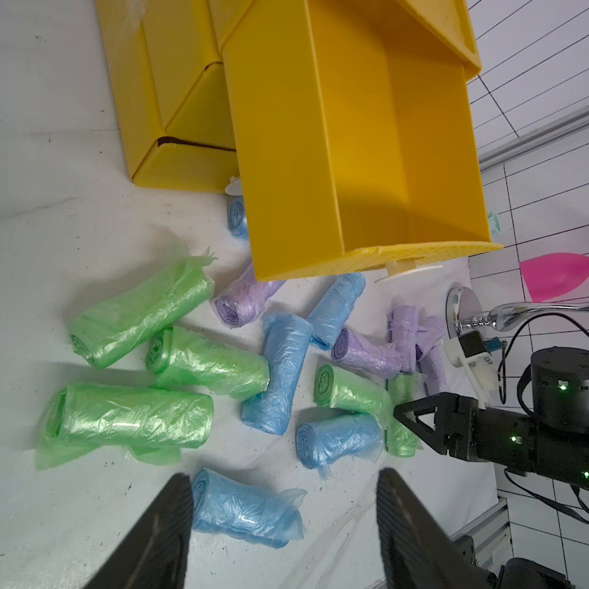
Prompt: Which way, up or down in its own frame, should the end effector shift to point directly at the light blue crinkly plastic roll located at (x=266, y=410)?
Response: Down.

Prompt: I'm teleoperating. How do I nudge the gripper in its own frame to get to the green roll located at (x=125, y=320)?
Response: Left 4.1 inches, down 1.2 inches, forward 5.4 inches.

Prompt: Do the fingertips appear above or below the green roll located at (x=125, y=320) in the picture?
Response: Below.

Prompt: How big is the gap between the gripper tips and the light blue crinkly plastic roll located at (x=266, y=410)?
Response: 8.3 inches.

